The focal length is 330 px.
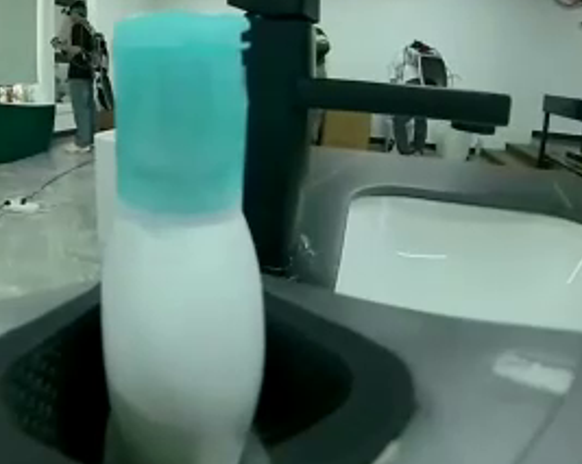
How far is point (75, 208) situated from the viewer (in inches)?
73.55

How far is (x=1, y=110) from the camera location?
1.984m

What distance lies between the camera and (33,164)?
243.9cm

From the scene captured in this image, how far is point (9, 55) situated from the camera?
2452 mm

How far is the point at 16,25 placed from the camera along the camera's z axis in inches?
92.93

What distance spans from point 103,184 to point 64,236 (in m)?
0.417

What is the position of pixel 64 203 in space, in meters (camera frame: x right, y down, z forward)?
(-1.488, -0.111, 1.885)

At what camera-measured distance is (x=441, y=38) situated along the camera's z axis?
163.79 inches

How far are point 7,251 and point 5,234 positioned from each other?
20.1cm

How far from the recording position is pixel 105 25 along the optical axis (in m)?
3.500

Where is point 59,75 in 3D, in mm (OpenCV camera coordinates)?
(-2958, -1967, 3237)

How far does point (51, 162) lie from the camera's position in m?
2.583

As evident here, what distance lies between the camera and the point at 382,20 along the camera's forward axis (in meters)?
4.157

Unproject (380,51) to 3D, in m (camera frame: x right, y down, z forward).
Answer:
(1.392, -2.381, 4.349)

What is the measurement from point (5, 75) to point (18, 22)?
0.698m
